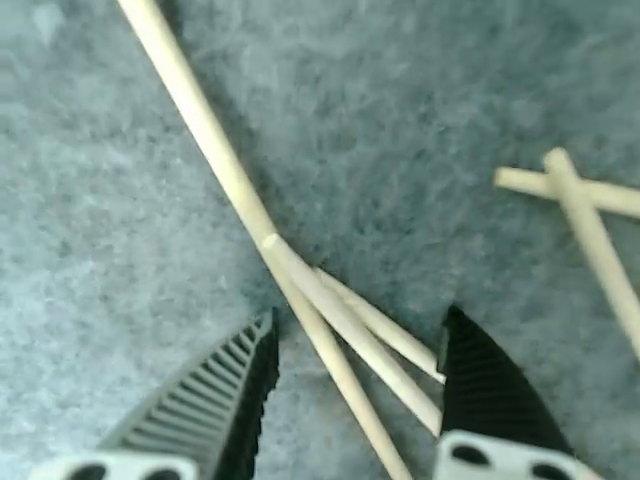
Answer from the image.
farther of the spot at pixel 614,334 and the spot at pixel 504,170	the spot at pixel 614,334
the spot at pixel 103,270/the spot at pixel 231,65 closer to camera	the spot at pixel 231,65
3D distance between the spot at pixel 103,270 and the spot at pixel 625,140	12.1 cm
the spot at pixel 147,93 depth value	9.1 cm
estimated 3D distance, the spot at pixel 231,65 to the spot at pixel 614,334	11.5 cm
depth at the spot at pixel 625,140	8.8 cm
